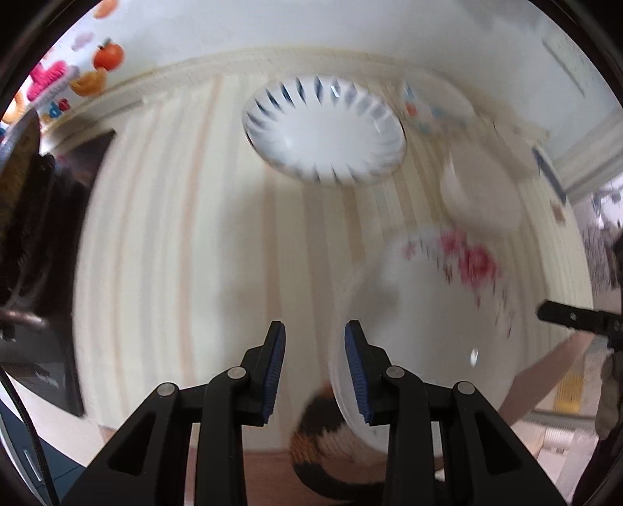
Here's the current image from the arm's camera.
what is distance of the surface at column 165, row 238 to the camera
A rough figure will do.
20 cm
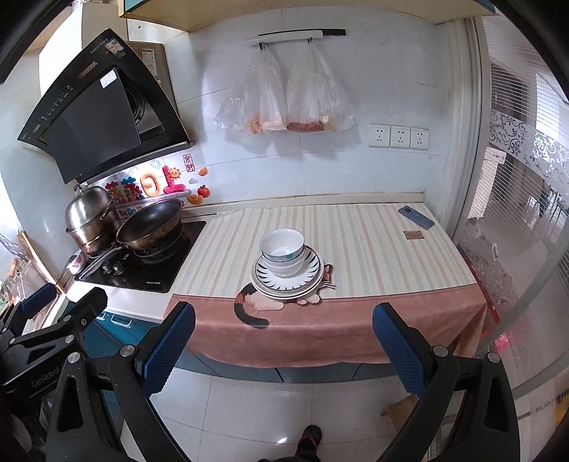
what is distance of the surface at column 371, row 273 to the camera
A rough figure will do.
59 cm
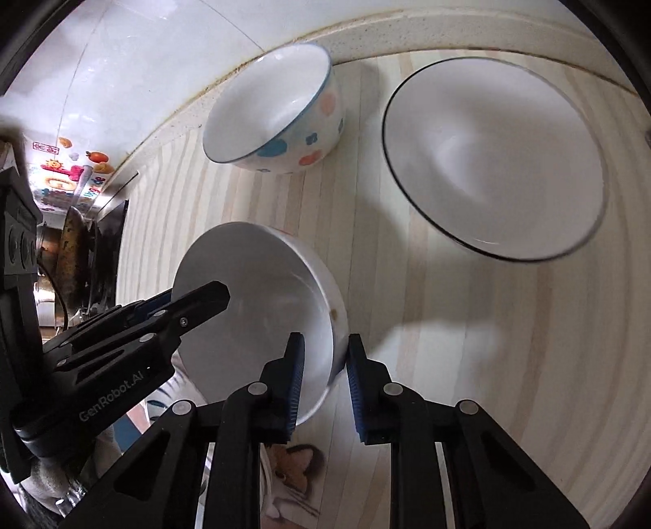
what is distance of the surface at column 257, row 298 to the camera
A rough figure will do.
17 cm
